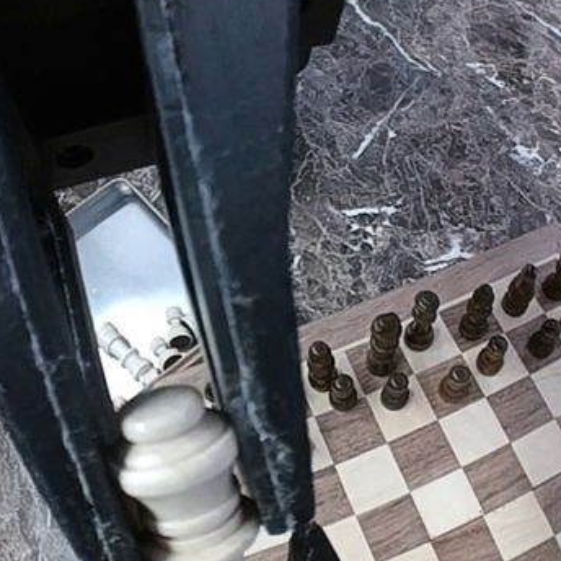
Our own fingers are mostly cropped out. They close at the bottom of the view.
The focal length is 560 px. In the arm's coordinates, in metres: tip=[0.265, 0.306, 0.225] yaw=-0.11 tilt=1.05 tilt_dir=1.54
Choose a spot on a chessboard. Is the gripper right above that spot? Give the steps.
Chessboard: at (552, 512)
Spot straight below the gripper: (242, 549)
Gap right in the picture: about 0.136 m
Gap up in the picture: about 0.019 m
Picture right, in the arm's axes = (cos(yaw), sin(yaw)) = (cos(-0.11), sin(-0.11)) = (0.994, -0.110)
Picture up, in the arm's axes = (-sin(yaw), cos(yaw)) = (0.110, 0.994)
Move = gap right * picture right + gap up * picture up = 0.136 * (0.994, -0.110) + 0.019 * (0.110, 0.994) = (0.137, 0.004) m
New position = tip + move = (0.265, 0.306) + (0.137, 0.004) = (0.402, 0.310) m
Length of the move = sqrt(0.137^2 + 0.004^2) = 0.137 m
Lined up (within 0.02 m)? 0.137 >= 0.02, so no
